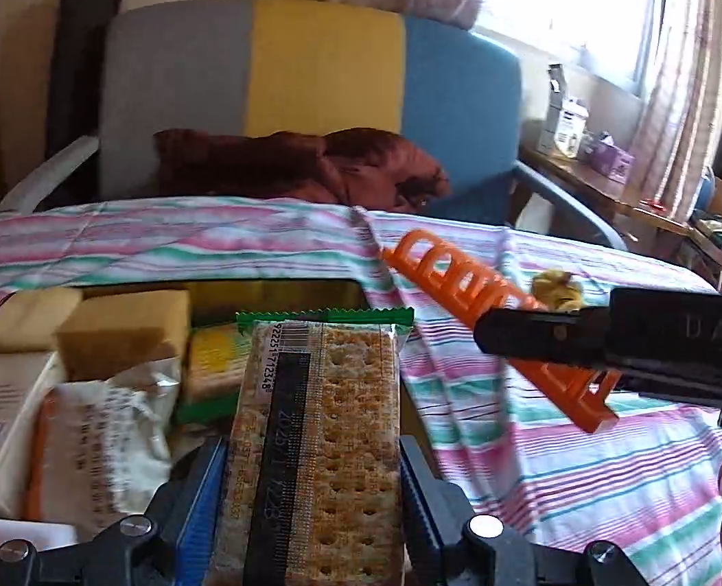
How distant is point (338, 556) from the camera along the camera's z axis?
0.080 metres

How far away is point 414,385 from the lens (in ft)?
0.962

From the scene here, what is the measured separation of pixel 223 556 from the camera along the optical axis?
0.253ft

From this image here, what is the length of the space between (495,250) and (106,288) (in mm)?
447

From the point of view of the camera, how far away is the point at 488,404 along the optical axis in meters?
0.288

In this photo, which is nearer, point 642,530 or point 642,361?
point 642,361

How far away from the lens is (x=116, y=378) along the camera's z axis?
182 mm

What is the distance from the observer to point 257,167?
0.747 metres

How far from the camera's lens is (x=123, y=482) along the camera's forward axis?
12.9 cm

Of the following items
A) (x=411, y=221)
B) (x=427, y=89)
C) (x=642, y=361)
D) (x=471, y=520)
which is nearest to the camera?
(x=471, y=520)

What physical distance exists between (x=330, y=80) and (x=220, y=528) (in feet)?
3.343

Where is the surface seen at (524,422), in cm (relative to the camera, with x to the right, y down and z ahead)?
(12.0, 8.9, 27.7)

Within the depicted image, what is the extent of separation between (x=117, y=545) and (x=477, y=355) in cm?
31.0

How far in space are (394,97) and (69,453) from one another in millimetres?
1028

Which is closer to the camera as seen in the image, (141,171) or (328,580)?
(328,580)

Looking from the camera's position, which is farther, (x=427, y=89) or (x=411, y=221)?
(x=427, y=89)

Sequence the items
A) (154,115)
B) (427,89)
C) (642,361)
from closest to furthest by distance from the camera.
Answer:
1. (642,361)
2. (154,115)
3. (427,89)

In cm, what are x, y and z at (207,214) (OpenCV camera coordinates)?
(-17.7, -9.5, 46.7)

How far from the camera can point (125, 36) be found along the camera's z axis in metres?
0.776

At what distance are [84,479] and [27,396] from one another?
0.219 feet

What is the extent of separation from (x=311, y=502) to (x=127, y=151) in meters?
1.037

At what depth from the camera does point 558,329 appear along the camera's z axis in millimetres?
141

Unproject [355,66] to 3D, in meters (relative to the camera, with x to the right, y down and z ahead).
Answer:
(0.002, -0.558, 0.930)
